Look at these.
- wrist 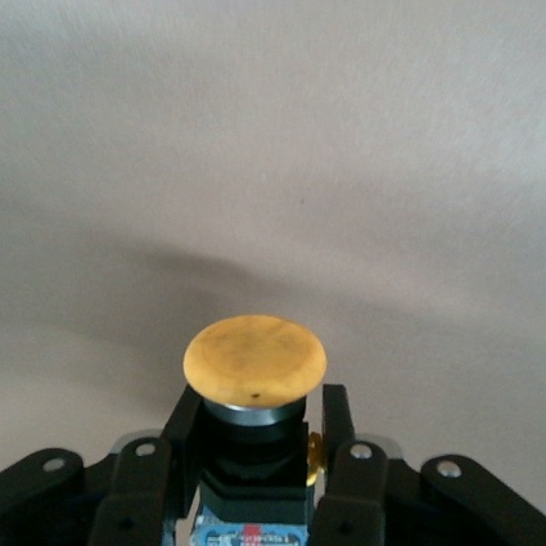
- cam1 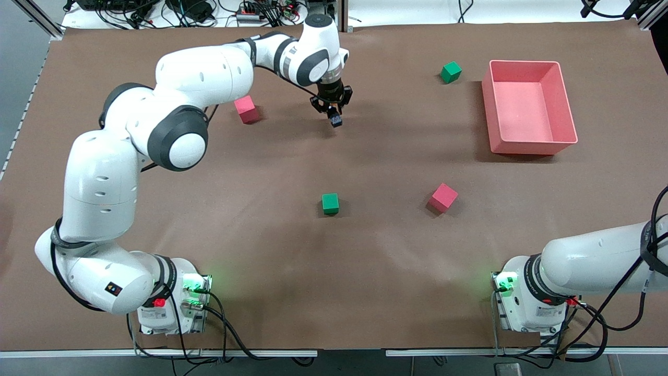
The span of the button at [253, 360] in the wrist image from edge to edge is 1.5in.
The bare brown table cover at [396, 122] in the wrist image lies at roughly 7.6in from the camera.
